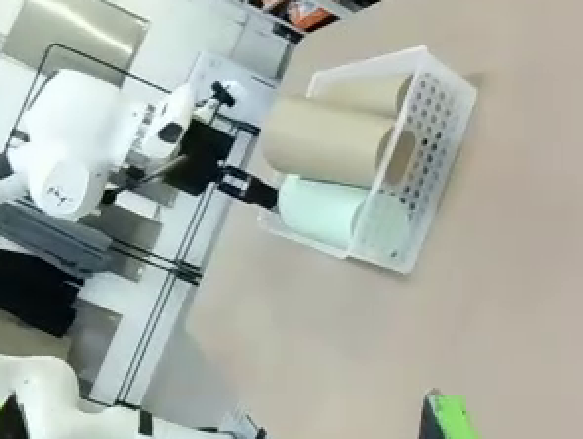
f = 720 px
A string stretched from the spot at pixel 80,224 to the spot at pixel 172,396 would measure 47 inches.
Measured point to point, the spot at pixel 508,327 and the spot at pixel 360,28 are 25 inches apart.
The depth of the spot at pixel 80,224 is 167 inches.
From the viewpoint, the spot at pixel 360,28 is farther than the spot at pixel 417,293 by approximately 16 inches.
